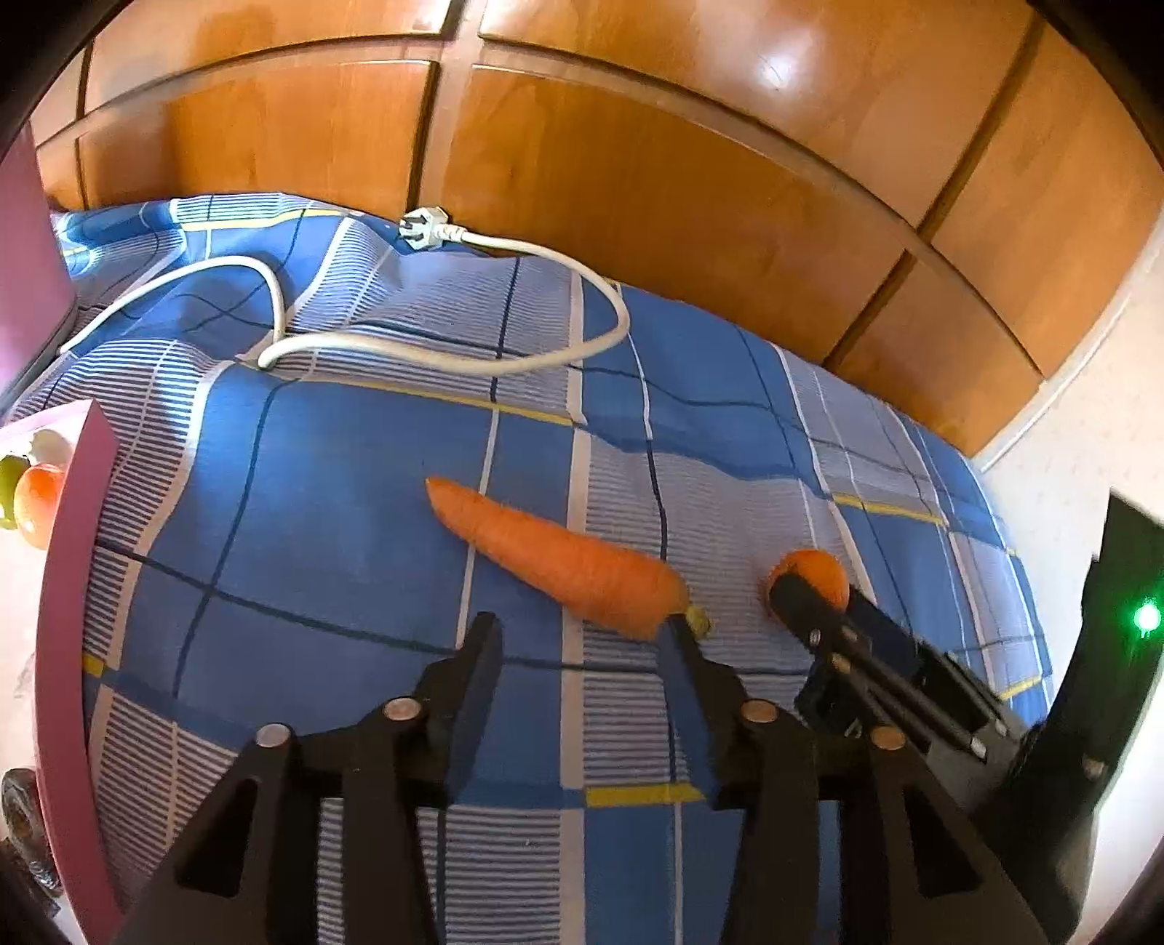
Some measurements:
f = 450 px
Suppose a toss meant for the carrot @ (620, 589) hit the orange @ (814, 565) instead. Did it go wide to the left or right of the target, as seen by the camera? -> right
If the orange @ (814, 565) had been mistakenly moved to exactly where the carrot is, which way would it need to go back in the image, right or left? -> right
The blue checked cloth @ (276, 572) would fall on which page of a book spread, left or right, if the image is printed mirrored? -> right
